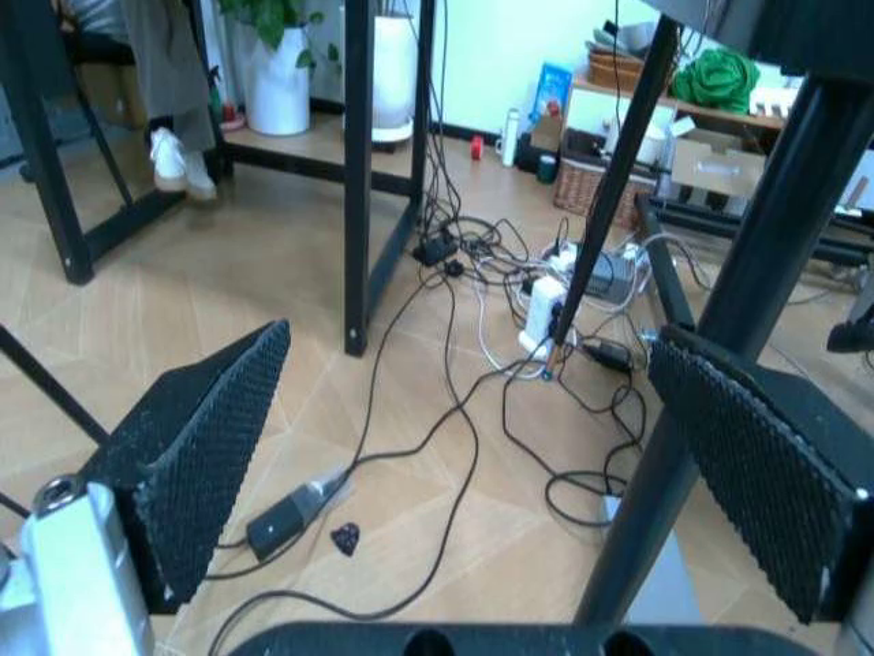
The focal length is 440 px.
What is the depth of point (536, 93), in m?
2.478
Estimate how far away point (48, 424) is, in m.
0.962
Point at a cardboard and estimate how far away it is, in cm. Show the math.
Location: (712, 163)
Opposite edges: (711, 190), (725, 134)
Apparent size = √((725 − 711)² + (190 − 134)²) = 58 px
Real size ≈ 24.9 cm
Distance from the camera = focal length × real size / apparent size = 440 × 24.9 / 58 = 188.9 cm
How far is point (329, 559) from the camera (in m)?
0.826
